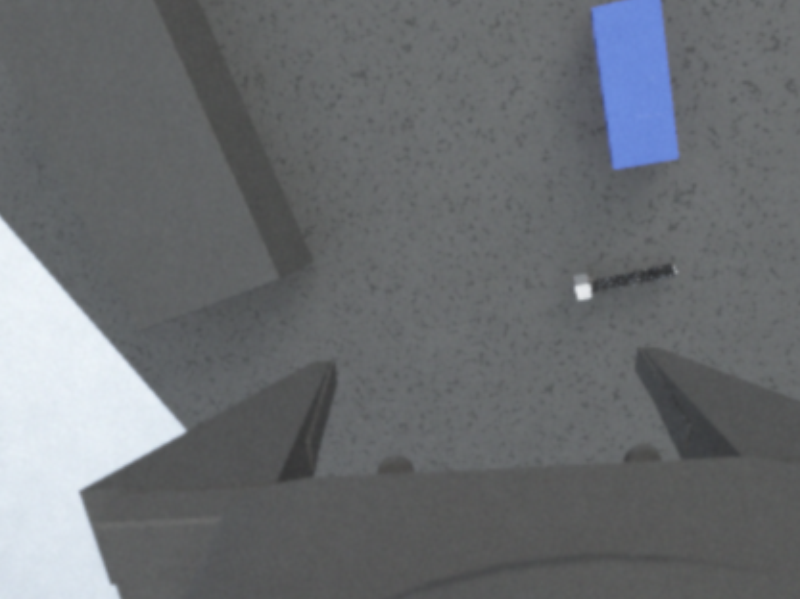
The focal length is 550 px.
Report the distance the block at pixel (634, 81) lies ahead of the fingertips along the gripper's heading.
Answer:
about 3.0 in
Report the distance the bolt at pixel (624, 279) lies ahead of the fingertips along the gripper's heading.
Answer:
about 2.9 in
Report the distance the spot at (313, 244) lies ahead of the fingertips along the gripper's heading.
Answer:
about 4.5 in
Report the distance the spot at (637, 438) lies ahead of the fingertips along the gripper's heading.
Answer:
about 2.8 in
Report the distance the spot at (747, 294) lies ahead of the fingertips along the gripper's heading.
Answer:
about 2.8 in
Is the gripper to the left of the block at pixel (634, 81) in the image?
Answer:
yes
